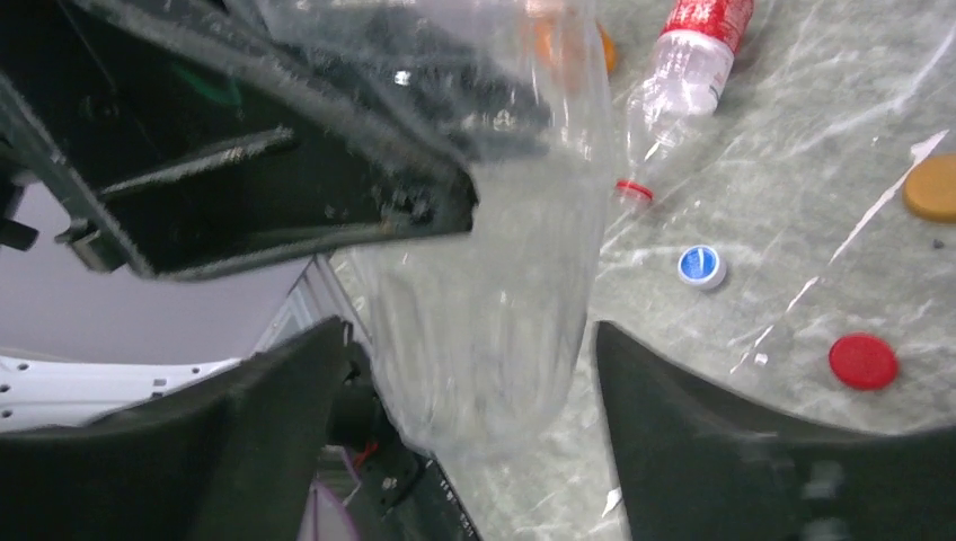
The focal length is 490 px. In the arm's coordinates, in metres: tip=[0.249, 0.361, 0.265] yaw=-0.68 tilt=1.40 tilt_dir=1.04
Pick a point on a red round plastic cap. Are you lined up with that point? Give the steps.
Red round plastic cap: pixel (865, 365)
Spot straight below the gripper: (467, 329)
Offset right in the image ≈ 0.087 m
Offset up in the image ≈ 0.026 m (measured in the arm's xy plane; from this camera angle, the point appears below the landing spot)
Image right, in the arm's axes = (cos(yaw), sin(yaw)) = (cos(-0.68), sin(-0.68)) = (0.778, -0.629)
Image up, in the arm's axes = (-sin(yaw), cos(yaw)) = (0.629, 0.778)
Move = offset right × image right + offset up × image up = 0.087 × (0.778, -0.629) + 0.026 × (0.629, 0.778) = (0.084, -0.034) m
Goal = tip + move = (0.249, 0.361) + (0.084, -0.034) = (0.333, 0.327) m
Distance to move = √(0.084² + (-0.034)²) = 0.091 m
Lined up (within 0.02 m)? 0.091 ≥ 0.02, so no
